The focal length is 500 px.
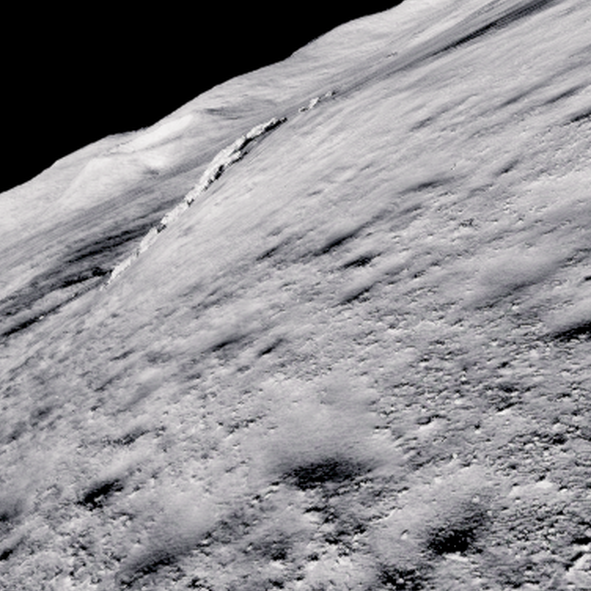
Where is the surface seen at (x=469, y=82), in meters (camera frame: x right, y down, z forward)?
(3.67, -4.38, 11.33)

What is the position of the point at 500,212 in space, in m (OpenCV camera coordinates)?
(2.55, -0.98, 6.42)

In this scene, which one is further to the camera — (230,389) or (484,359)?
(230,389)

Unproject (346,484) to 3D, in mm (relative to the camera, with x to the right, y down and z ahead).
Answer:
(390, 1454, 3661)

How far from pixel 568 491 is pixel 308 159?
1263 cm

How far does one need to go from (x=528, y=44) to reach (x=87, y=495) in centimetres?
1187

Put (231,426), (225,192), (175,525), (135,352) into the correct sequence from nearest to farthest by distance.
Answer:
(175,525), (231,426), (135,352), (225,192)

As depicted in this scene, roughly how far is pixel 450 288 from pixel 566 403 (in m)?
2.37

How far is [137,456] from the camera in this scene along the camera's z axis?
6230 mm

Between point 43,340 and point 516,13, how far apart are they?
22048 millimetres

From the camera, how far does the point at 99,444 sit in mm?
7359

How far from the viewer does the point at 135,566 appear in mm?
4253

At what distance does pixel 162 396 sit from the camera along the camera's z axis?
745 cm

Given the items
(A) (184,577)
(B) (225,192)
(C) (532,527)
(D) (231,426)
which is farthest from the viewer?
(B) (225,192)

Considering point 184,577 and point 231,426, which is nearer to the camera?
point 184,577

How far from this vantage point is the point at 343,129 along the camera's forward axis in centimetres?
1420

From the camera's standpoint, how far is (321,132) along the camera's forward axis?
50.2ft

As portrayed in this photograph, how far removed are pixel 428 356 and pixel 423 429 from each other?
0.99 m

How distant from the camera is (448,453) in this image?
11.1 ft

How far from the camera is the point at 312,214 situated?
1086 cm

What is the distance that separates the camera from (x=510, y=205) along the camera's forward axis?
6453mm

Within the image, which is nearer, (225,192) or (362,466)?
(362,466)

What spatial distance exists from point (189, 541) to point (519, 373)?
308 cm
